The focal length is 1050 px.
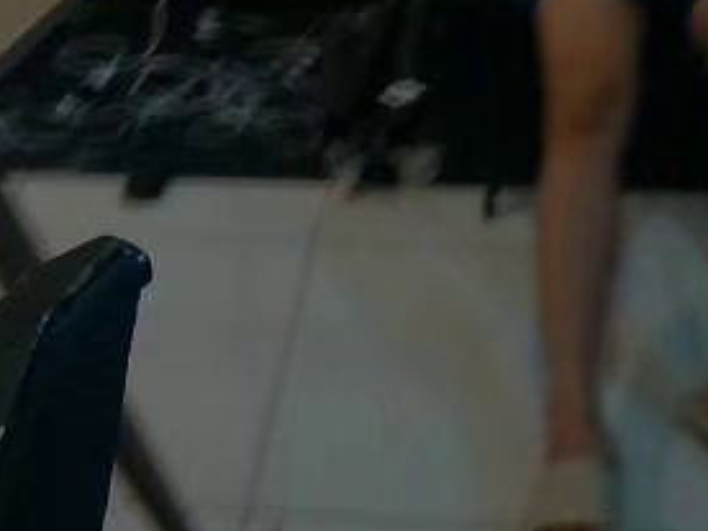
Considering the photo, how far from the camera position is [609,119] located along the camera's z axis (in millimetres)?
1195

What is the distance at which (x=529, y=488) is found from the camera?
113.9 cm

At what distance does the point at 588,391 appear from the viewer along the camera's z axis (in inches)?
44.19

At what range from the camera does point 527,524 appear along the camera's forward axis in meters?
1.095

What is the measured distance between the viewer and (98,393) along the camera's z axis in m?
0.095

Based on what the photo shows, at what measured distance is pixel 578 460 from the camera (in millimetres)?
1086

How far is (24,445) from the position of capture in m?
0.080

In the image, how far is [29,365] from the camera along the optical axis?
0.082 metres

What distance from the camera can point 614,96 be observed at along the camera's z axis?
119.4cm
